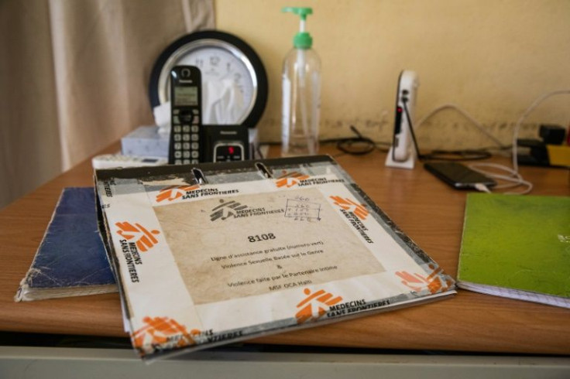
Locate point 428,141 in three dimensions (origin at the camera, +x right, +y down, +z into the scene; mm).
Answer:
(326, -110, 1046)

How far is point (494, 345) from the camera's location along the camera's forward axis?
17.1 inches

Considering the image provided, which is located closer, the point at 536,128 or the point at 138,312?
the point at 138,312

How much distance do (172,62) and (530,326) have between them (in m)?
0.81

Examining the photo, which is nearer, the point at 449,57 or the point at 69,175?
the point at 69,175

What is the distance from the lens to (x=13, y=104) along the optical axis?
99cm

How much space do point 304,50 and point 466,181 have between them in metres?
0.38

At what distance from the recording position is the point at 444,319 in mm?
442

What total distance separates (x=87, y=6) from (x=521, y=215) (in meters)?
0.90

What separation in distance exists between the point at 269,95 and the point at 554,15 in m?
0.61

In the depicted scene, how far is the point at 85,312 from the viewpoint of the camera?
0.43m

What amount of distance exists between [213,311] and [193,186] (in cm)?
20

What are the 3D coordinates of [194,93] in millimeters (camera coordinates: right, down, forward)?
(-148, -157, 750)

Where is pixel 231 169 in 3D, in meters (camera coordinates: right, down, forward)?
(-0.07, -0.03, 0.61)

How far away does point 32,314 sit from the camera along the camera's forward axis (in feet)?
1.41

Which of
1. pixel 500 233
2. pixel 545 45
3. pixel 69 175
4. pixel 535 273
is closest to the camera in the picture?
pixel 535 273

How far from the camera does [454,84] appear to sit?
100 centimetres

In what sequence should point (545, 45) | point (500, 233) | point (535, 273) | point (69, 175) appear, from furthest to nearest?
point (545, 45)
point (69, 175)
point (500, 233)
point (535, 273)

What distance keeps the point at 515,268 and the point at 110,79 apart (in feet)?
2.85

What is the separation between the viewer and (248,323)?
396 millimetres

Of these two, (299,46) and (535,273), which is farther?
(299,46)

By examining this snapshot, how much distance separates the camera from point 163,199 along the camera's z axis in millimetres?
532

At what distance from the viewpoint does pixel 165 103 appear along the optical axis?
960 millimetres
